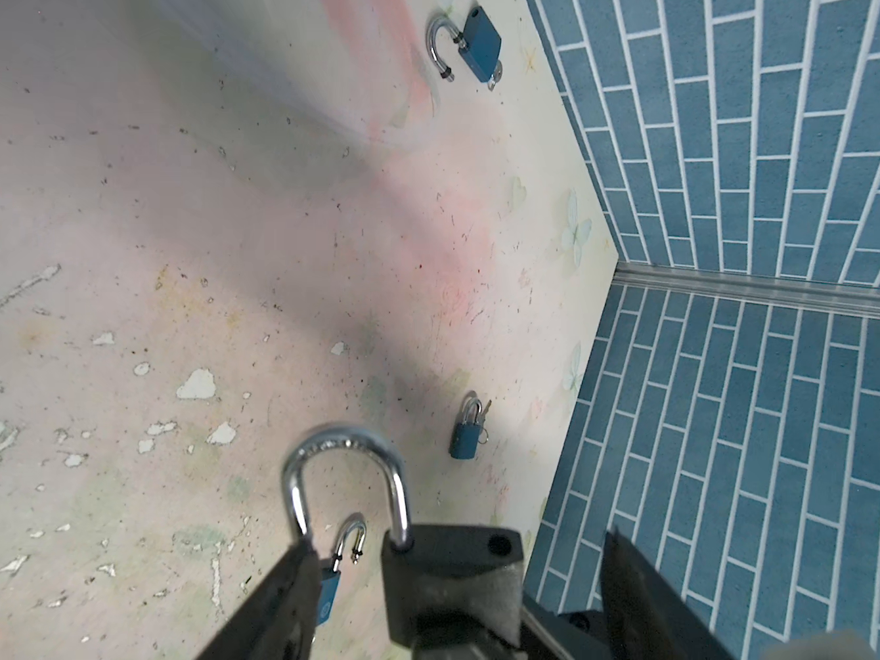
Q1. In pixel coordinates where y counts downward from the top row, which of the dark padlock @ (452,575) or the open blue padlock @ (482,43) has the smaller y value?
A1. the open blue padlock

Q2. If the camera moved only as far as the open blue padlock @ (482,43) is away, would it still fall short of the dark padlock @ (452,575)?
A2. no

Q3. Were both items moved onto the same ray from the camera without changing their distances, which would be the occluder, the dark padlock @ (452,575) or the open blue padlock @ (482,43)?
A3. the dark padlock

